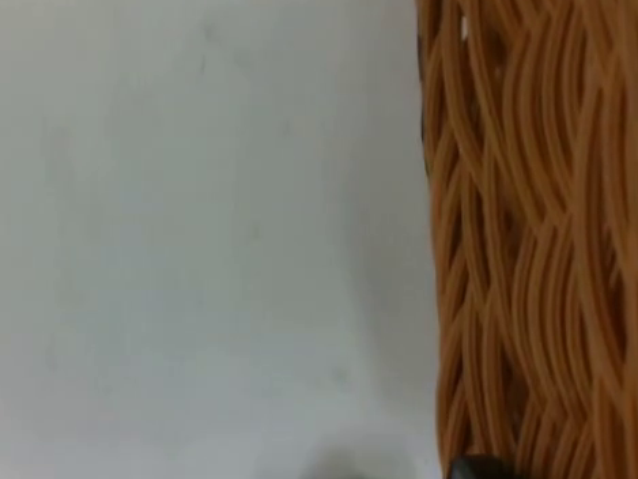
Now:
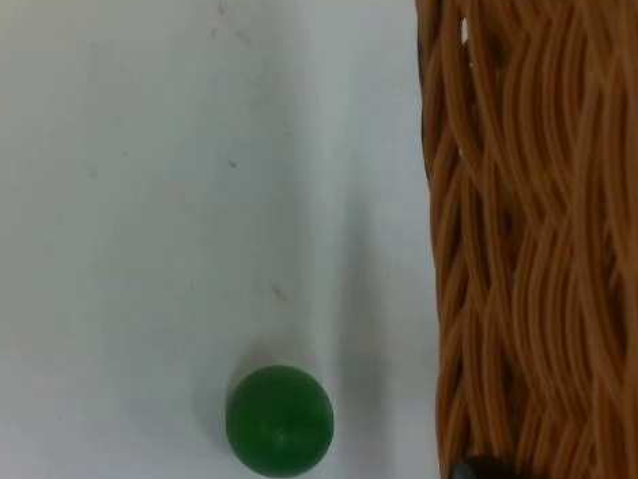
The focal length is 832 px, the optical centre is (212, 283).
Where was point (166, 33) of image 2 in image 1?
[141, 58]
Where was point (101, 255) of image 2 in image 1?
[104, 375]
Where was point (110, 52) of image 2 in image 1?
[71, 104]
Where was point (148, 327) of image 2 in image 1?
[181, 451]
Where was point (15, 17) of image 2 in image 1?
out of view
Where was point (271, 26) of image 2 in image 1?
[280, 10]
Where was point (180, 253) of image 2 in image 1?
[206, 346]
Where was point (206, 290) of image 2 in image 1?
[247, 385]
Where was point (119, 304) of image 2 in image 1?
[138, 431]
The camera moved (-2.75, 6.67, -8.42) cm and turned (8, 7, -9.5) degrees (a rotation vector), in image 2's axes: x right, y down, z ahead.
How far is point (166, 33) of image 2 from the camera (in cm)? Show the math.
In image 1: (141, 58)
Lens distortion: small
With the camera's turn undone = (141, 58) rotated by (-8, -7, 9.5) degrees = (69, 159)
Parallax in y = 159 − 33 = 126 px
Pixels from centre = 159 − 283 = -124 px
Depth = (focal length × move down − pixels from centre × move ahead) / parallax = (832 × 6.67 − (-124) × (-8.42)) / 126 = (5549.44 − 1044.08) / 126 = 4505.36 / 126 = 35.8 cm
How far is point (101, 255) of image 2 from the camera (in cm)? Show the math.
In image 1: (104, 375)
Lens distortion: small
With the camera's turn undone = (104, 375) rotated by (-8, -7, 9.5) degrees = (-30, 470)
Parallax in y = 470 − 255 = 215 px
Pixels from centre = 470 − 283 = 187 px
Depth = (focal length × move down − pixels from centre × move ahead) / parallax = (832 × 6.67 − 187 × (-8.42)) / 215 = (5549.44 − (-1574.54)) / 215 = 7123.98 / 215 = 33.1 cm
